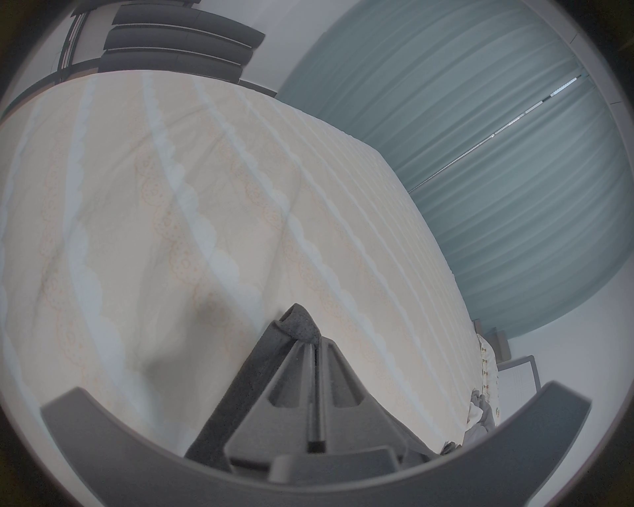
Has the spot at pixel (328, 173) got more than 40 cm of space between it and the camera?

no

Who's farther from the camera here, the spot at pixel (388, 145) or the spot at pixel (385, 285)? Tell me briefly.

The spot at pixel (388, 145) is further.

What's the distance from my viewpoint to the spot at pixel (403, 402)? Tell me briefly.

14.6 cm, roughly.

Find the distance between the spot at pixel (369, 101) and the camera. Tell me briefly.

Around 104.4 cm.

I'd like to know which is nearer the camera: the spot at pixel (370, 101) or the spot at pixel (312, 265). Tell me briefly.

I'd say the spot at pixel (312, 265).

